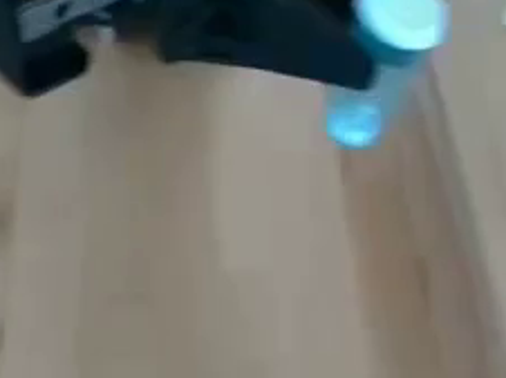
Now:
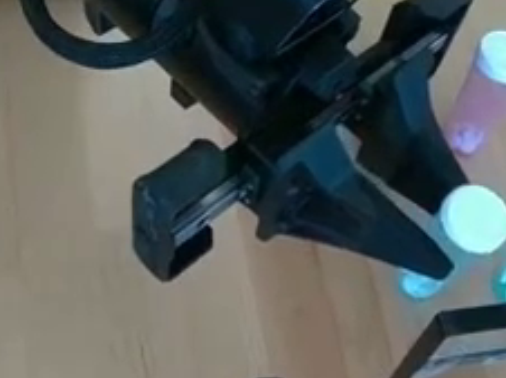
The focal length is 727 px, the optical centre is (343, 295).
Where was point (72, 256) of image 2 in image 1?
[201, 293]
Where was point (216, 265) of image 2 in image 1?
[330, 307]
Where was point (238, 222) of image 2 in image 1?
[353, 267]
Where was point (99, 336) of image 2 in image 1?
[222, 369]
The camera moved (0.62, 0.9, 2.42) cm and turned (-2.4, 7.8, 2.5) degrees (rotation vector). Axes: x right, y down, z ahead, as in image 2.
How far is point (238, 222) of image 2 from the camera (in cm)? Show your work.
Same point in image 1: (353, 267)
Lens distortion: small
Without the rotation = (353, 267) rotated by (2.4, -7.8, -2.5) degrees = (252, 238)
Disparity in y = 238 - 222 = 16 px
Pixels from centre = 238 - 295 = -57 px
Depth = (focal length * move down - pixels from centre * move ahead) / disparity = (727 * 0.9 - (-57) * 2.42) / 16 = (654.3 - (-137.94)) / 16 = 792.24 / 16 = 49.5 cm
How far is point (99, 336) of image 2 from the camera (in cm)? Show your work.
Same point in image 1: (222, 369)
Lens distortion: small
Without the rotation = (222, 369) rotated by (2.4, -7.8, -2.5) degrees = (121, 348)
Disparity in x = 121 - 99 = 22 px
Pixels from centre = 121 - 343 = -222 px
Depth = (focal length * move right - pixels from centre * move ahead) / disparity = (727 * 0.62 - (-222) * 2.42) / 22 = (450.74 - (-537.24)) / 22 = 987.98 / 22 = 44.9 cm
